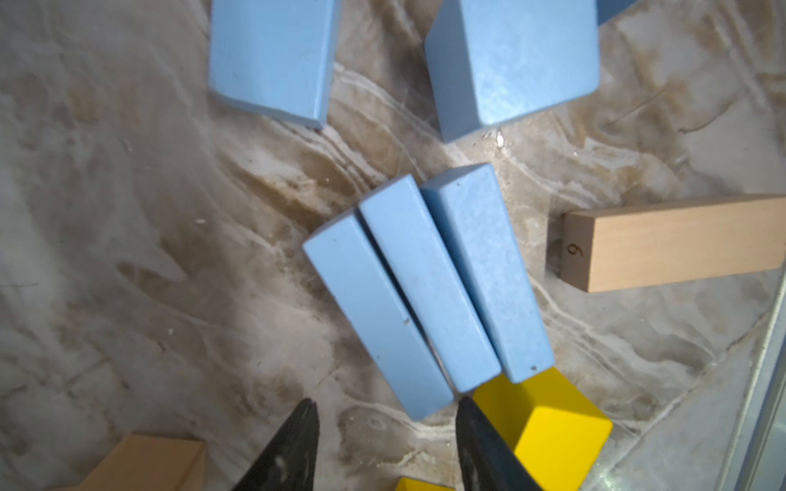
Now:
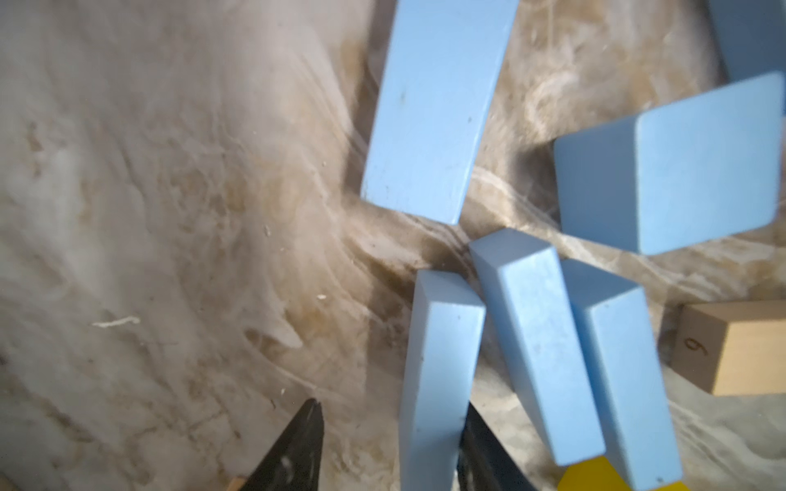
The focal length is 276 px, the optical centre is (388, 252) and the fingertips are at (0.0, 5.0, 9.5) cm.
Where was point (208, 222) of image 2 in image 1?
[55, 138]
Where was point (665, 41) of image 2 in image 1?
out of view
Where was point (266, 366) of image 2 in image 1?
[147, 304]
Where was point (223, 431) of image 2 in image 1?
[108, 383]
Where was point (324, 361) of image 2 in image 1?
[212, 294]
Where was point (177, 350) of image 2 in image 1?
[39, 292]
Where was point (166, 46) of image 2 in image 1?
out of view
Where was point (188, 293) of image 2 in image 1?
[42, 223]
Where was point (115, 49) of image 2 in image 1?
out of view
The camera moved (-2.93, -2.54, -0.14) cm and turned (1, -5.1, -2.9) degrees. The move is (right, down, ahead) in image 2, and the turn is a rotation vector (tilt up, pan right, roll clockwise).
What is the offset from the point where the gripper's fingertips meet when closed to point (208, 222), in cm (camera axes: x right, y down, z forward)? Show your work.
In image 1: (55, 138)
Lens distortion: small
Without the rotation = (55, 138) rotated by (-1, 5.1, 2.9) degrees = (117, 139)
Parallax in x = 117 - 208 = -91 px
Pixels from centre = 117 - 388 = -271 px
Depth = (focal length × move right - pixels from centre × move ahead) / parallax = (276 × (-2.93) - (-271) × (-0.14)) / (-91) = (-808.68 - 37.94) / (-91) = -846.62 / (-91) = 9.3 cm
Right of the camera = (x - centre x) × depth / focal length = (208 - 388) × 9.3 / 276 = -6.1 cm
Down from the camera = (y - centre y) × depth / focal length = (222 - 252) × 9.3 / 276 = -1.0 cm
Offset = (right, down, depth) - fingertips = (-6.1, -1.0, 9.3) - (0.0, 5.0, 9.5) = (-6.1, -6.0, -0.2) cm
If I closed now, would that point be between the fingertips? no
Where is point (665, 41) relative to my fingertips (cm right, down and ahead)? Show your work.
In image 1: out of view, so can't triangulate
Estimated depth ≈ 8.0 cm
Right of the camera ≈ 8.0 cm
Down from the camera ≈ -5.8 cm
Offset = (right, down, depth) - fingertips = (8.0, -5.8, 8.0) - (0.0, 5.0, 9.5) = (8.0, -10.8, -1.5) cm
If I closed now, would that point be between the fingertips? no
